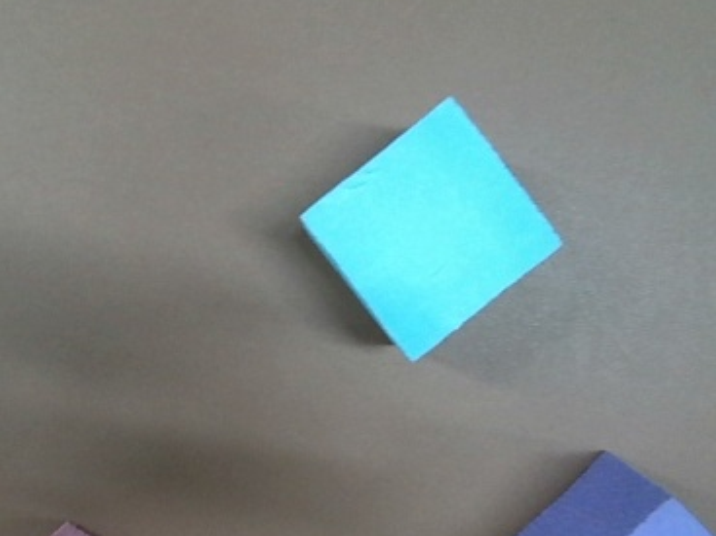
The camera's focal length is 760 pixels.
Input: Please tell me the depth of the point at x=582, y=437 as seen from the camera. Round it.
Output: 0.30 m.
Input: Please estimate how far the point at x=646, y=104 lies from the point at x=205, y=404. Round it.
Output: 0.21 m.
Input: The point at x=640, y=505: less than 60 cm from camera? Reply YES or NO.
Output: YES.
